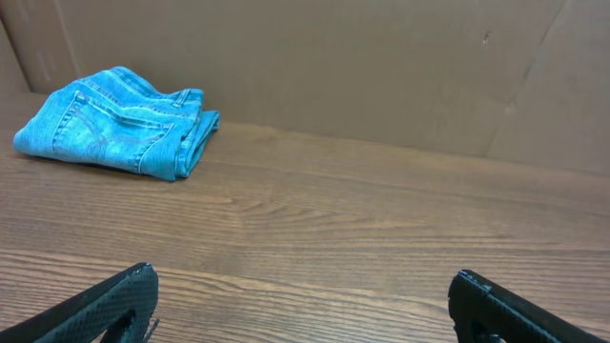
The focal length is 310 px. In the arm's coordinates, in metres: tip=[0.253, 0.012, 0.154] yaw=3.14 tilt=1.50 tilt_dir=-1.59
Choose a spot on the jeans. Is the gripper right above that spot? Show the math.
Jeans: at (119, 121)
Where the gripper would land: below the picture
Offset right in the picture ≈ -0.243 m
Offset up in the picture ≈ 0.339 m
Picture right, in the arm's axes = (cos(yaw), sin(yaw)) = (cos(3.14), sin(3.14)) = (-1.000, 0.002)
Picture up, in the arm's axes = (-sin(yaw), cos(yaw)) = (-0.002, -1.000)
Move = offset right × picture right + offset up × picture up = -0.243 × (-1.000, 0.002) + 0.339 × (-0.002, -1.000) = (0.242, -0.339) m
Target = tip + move = (0.253, 0.012) + (0.242, -0.339) = (0.495, -0.327) m
Distance to move = √(0.242² + (-0.339)²) = 0.417 m
Lined up (within 0.02 m)? 0.417 ≥ 0.02, so no
